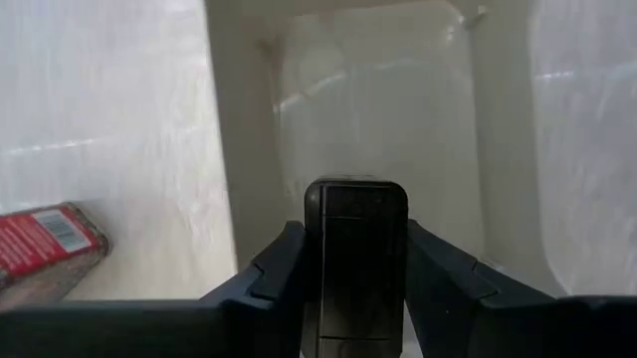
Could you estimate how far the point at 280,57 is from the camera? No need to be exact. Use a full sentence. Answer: Measured from the camera, the point at 280,57 is 21 cm away.
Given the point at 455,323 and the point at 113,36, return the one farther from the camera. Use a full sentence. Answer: Of the point at 455,323 and the point at 113,36, the more remote from the camera is the point at 113,36.
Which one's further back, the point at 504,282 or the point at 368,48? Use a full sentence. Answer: Checking the point at 504,282 against the point at 368,48, the farther from the camera turns out to be the point at 368,48.
